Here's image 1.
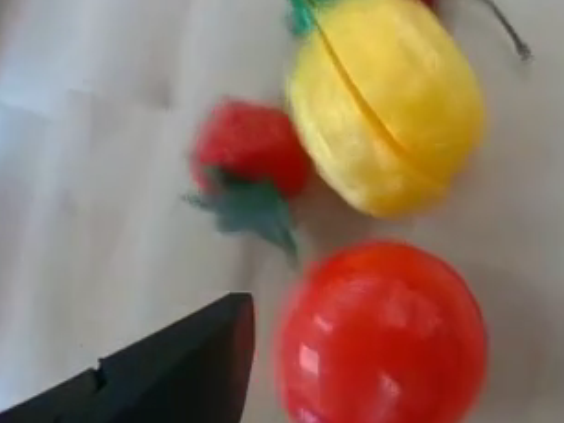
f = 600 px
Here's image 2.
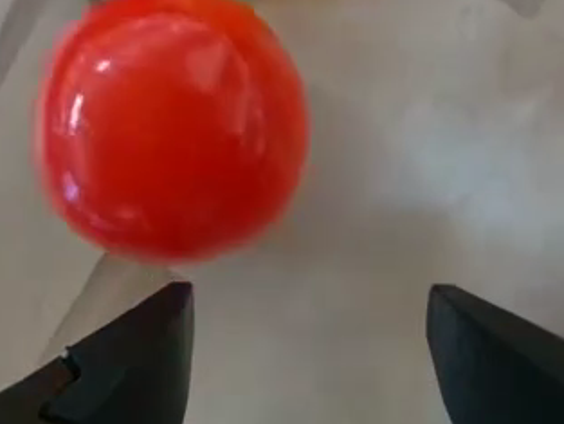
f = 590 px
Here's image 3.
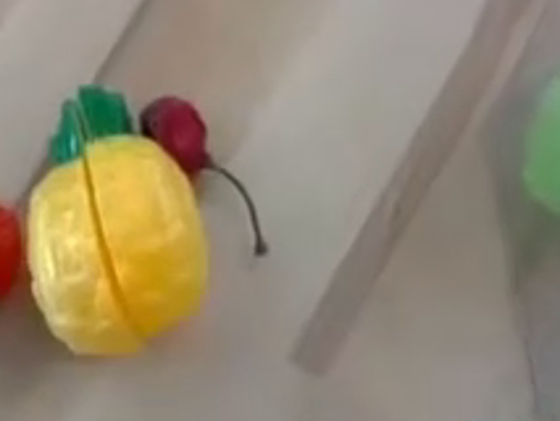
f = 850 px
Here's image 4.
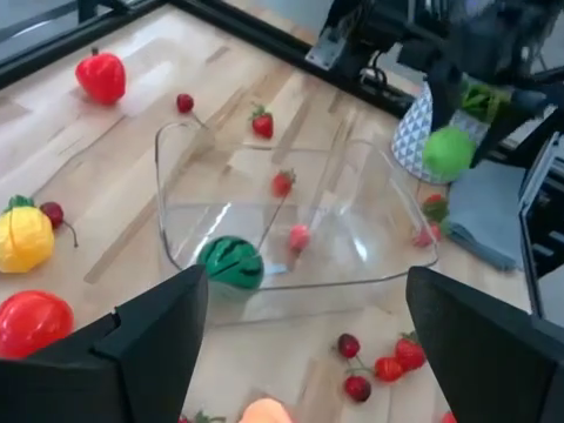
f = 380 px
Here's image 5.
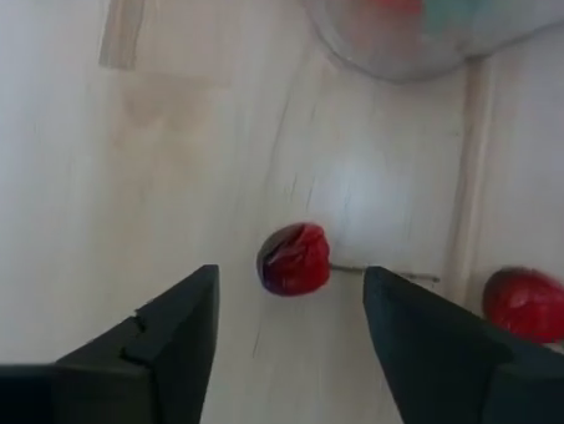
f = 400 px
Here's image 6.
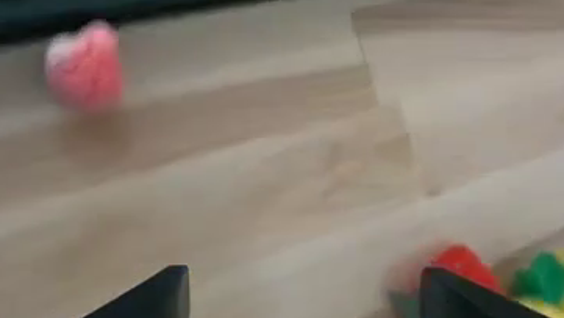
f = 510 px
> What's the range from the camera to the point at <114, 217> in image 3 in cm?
Close to 20.8 centimeters.
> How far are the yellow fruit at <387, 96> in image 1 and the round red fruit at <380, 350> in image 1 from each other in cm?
Around 5.7 centimeters, point to point.
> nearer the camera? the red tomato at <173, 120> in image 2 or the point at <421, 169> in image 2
The closer one is the red tomato at <173, 120> in image 2.
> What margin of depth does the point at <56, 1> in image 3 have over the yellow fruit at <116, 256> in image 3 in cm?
It's 7.5 centimeters farther away.
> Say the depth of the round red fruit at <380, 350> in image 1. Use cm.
Close to 12.6 centimeters.
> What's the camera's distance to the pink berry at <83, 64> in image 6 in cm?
That's 15.1 centimeters.
